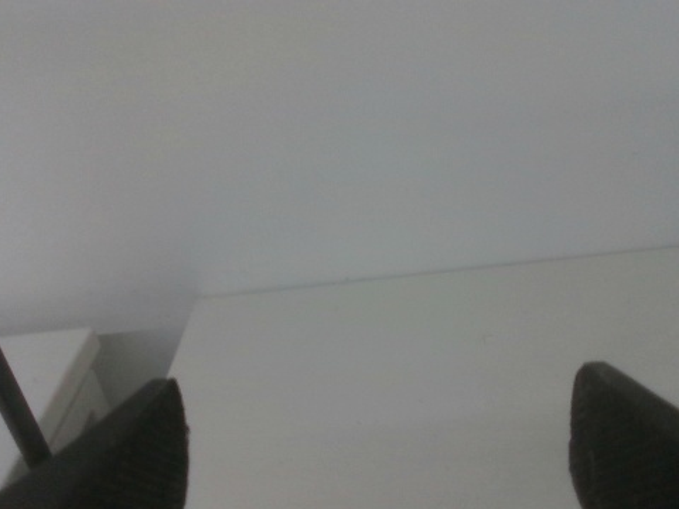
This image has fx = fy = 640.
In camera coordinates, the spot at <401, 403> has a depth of 51.7 centimetres.
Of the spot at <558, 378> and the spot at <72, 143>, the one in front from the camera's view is the spot at <558, 378>.
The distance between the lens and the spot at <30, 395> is 60.7 centimetres.
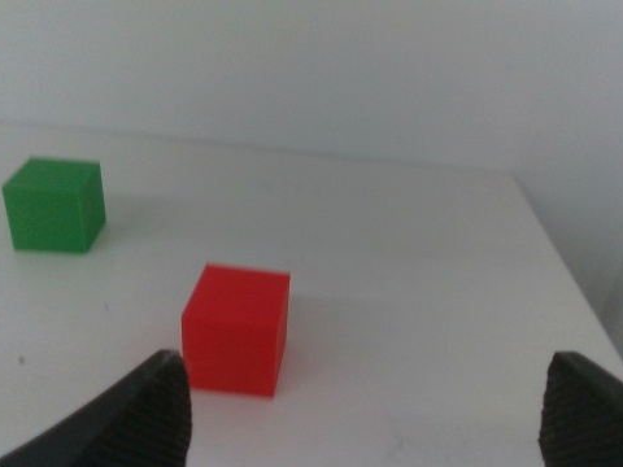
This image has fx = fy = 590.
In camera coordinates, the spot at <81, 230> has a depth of 43.2 centimetres.
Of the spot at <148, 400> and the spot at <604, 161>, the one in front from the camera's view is the spot at <148, 400>.
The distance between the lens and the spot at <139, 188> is 57.3 centimetres.
